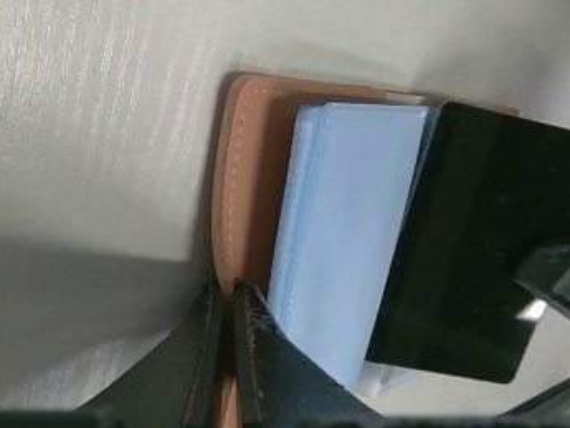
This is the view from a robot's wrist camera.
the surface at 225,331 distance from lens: 4.8 inches
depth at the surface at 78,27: 3.9 inches
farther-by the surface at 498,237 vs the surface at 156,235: 2.9 inches
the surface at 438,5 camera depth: 7.1 inches
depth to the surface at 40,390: 4.6 inches
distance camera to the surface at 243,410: 3.1 inches
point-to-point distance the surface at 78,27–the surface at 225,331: 2.3 inches
